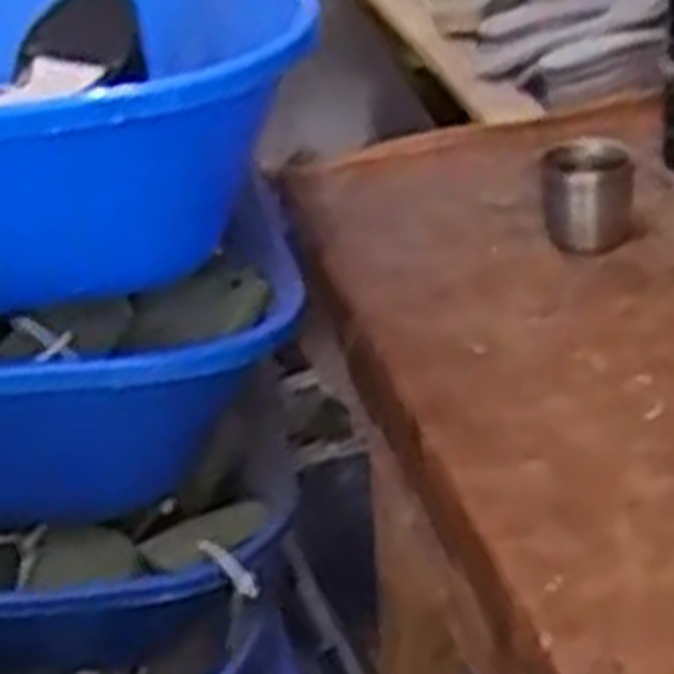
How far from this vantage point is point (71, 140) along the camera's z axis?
79.2 centimetres

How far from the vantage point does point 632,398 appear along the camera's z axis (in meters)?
0.81

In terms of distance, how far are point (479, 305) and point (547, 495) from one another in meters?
0.21

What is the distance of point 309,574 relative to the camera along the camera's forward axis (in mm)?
1438

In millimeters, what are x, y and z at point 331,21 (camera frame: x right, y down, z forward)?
(-5, -354, 1654)

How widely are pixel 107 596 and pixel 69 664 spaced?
13.8 centimetres

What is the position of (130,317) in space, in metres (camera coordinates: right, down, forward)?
(-0.137, -0.013, 0.989)

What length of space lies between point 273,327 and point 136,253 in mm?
98

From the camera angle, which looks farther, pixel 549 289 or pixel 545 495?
pixel 549 289

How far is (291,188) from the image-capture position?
1.11 meters

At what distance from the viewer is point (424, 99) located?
172.2 cm

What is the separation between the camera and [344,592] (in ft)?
4.82

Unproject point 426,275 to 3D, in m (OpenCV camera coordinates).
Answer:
(0.059, -0.041, 0.967)

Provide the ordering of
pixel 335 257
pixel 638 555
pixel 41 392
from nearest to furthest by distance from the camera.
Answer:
1. pixel 638 555
2. pixel 41 392
3. pixel 335 257

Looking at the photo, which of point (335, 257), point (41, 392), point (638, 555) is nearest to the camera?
point (638, 555)

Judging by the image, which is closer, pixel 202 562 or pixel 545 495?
pixel 545 495

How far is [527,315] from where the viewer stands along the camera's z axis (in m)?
0.91

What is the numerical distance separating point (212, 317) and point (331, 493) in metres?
0.50

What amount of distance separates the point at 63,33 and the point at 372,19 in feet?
2.37

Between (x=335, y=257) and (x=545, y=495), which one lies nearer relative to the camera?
(x=545, y=495)

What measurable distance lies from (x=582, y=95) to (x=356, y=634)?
0.58 meters

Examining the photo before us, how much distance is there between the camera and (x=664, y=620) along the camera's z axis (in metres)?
0.66

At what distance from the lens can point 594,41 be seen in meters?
1.23
